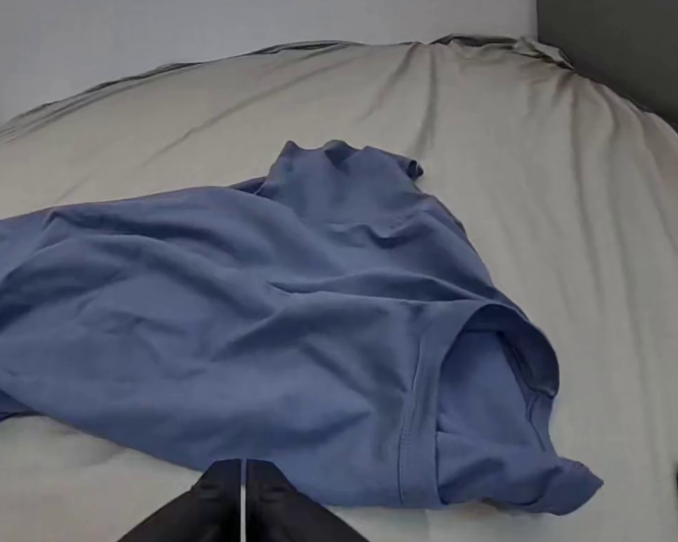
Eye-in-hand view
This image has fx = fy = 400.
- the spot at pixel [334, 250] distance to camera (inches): 12.2
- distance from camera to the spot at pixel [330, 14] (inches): 42.7
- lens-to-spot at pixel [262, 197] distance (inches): 14.0
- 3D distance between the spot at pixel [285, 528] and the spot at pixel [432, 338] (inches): 6.4
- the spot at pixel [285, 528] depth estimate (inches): 2.8
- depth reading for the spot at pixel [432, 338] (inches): 8.7
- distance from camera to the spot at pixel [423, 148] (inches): 19.3
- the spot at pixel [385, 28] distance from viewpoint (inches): 44.3
